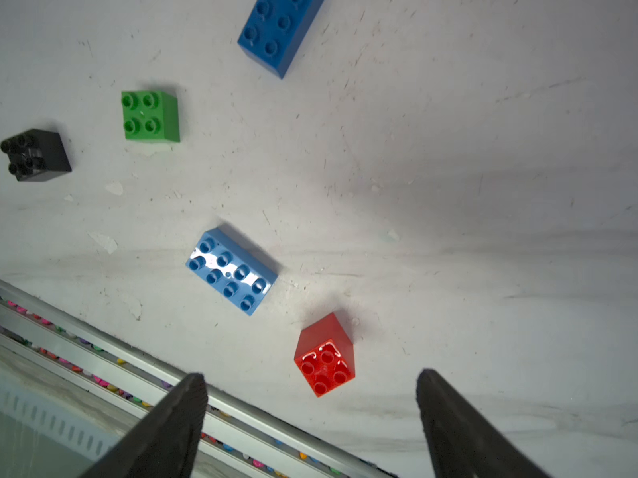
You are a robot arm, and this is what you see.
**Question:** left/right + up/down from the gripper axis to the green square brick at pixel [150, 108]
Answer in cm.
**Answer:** left by 11.6, then up by 7.7

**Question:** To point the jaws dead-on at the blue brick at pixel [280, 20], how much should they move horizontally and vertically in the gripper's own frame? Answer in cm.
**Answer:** left by 2.1, then up by 12.5

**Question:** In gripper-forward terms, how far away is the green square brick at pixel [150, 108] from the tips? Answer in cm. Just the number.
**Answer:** 14.7

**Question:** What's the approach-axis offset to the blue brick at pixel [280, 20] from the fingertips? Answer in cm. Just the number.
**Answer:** 15.1

